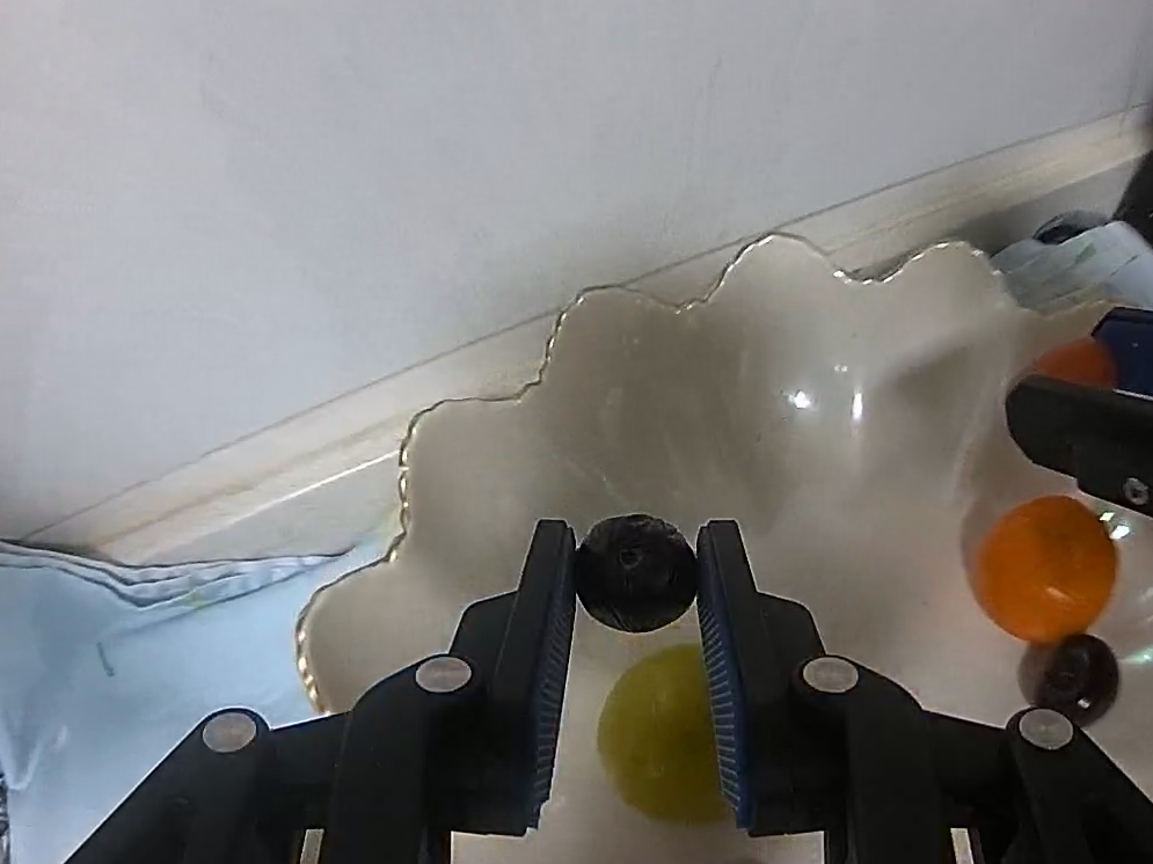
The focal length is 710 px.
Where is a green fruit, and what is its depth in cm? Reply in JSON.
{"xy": [655, 737], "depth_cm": 14.7}
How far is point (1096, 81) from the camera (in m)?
0.266
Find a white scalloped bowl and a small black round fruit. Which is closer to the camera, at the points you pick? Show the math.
White scalloped bowl: pixel (760, 363), depth ≈ 22.6 cm
Small black round fruit: pixel (640, 581), depth ≈ 11.5 cm
Compare the depths: 11.5 < 22.6
Closer: small black round fruit
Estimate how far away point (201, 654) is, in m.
0.205
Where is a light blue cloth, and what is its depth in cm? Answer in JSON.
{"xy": [97, 637], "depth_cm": 20.4}
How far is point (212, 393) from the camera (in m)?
0.195
